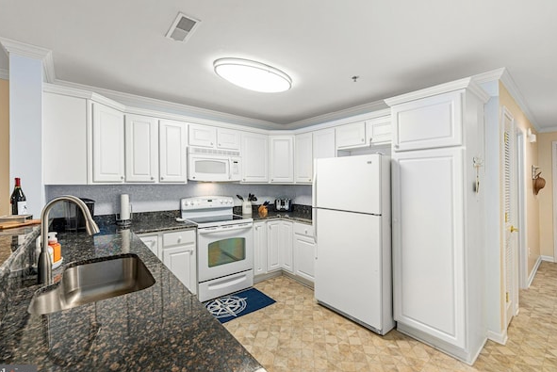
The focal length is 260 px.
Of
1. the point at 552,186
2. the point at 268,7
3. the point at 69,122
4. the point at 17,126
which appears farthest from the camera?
the point at 552,186

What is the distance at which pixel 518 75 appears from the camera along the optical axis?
2.44m

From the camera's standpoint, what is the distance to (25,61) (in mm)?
1963

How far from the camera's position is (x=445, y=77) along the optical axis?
250 cm

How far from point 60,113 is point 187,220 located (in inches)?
63.4

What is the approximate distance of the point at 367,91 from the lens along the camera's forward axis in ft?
9.52

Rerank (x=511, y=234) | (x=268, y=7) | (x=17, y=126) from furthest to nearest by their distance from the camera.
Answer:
1. (x=511, y=234)
2. (x=17, y=126)
3. (x=268, y=7)

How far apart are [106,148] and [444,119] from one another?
308 cm

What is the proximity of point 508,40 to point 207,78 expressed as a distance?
2.39 m

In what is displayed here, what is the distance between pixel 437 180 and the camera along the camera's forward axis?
213cm

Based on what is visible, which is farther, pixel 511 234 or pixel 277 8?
pixel 511 234

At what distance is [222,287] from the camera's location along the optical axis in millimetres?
3106

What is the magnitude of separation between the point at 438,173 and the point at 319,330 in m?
1.74

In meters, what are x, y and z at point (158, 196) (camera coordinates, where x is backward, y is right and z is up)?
(-3.28, -1.53, -0.13)

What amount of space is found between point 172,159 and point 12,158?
1379 millimetres

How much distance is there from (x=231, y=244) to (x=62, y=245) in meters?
1.73

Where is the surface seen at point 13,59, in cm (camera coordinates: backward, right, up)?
(-192, -200, 95)

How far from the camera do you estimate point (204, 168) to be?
3321 mm

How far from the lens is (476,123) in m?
2.19

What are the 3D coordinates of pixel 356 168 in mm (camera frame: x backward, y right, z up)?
(-2490, 740, 171)

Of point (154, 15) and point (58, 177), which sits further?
point (58, 177)

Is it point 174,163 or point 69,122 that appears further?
point 174,163

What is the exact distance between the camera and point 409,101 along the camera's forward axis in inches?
89.8
